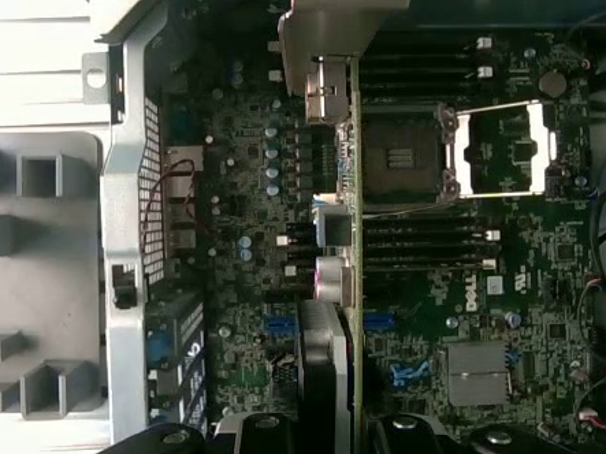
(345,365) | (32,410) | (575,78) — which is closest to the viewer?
(345,365)

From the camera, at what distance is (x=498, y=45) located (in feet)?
1.27

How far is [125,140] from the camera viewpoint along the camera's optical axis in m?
0.25

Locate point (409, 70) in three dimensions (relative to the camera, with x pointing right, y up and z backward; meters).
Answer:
(0.076, 0.112, -0.383)

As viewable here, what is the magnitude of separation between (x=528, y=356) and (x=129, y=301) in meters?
0.29

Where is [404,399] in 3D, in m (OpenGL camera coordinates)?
(0.073, -0.125, -0.390)

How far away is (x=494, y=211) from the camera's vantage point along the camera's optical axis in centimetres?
39.0

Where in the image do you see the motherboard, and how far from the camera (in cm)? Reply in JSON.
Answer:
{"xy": [508, 256], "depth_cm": 39.2}

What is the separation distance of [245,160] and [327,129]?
6.3cm

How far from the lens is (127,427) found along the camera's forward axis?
0.24 m

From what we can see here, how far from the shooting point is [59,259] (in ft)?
1.30

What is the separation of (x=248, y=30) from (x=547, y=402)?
0.34 meters

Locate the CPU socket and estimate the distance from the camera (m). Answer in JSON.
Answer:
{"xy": [405, 153], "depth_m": 0.385}

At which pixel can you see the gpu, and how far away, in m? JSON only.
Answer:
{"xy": [327, 338], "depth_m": 0.133}

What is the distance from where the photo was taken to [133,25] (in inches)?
9.68

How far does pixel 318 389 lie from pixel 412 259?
0.27 meters

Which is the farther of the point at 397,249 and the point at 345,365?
the point at 397,249

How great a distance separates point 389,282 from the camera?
0.39m

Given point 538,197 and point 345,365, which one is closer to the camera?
point 345,365

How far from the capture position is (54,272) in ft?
1.30
